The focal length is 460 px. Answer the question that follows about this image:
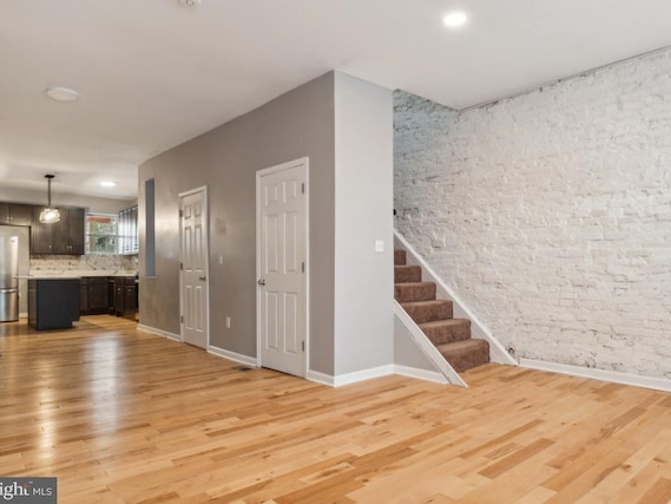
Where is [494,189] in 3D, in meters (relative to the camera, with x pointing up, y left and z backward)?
(0.67, -1.71, -4.89)

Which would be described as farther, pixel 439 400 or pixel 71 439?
pixel 439 400

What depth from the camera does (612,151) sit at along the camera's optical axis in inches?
158

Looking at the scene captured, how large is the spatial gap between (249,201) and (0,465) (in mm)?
3283

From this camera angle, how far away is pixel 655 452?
251 cm

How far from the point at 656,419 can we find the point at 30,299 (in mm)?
9390

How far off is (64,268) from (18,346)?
4.86 meters

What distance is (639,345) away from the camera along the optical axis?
151 inches

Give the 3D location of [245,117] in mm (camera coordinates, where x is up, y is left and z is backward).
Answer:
(1539, 1023, -5327)

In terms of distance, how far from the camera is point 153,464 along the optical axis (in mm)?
2481

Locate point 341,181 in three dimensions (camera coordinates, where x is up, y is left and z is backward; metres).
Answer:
(0.63, -0.05, -4.13)

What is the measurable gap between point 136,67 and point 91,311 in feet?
26.1

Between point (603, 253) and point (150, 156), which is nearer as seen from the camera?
point (603, 253)

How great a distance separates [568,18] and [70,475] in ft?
13.8

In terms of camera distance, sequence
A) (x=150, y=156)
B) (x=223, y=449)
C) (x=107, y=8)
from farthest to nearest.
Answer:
(x=150, y=156)
(x=107, y=8)
(x=223, y=449)

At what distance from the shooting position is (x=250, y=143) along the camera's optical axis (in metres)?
5.22

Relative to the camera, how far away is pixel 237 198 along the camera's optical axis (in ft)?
17.7

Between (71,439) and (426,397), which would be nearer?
(71,439)

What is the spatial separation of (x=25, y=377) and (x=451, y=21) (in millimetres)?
4942

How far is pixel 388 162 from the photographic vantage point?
454 centimetres

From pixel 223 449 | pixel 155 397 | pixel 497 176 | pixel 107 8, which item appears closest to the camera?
pixel 223 449

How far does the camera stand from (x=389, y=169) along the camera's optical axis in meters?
4.55

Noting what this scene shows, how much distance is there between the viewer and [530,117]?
4.62m
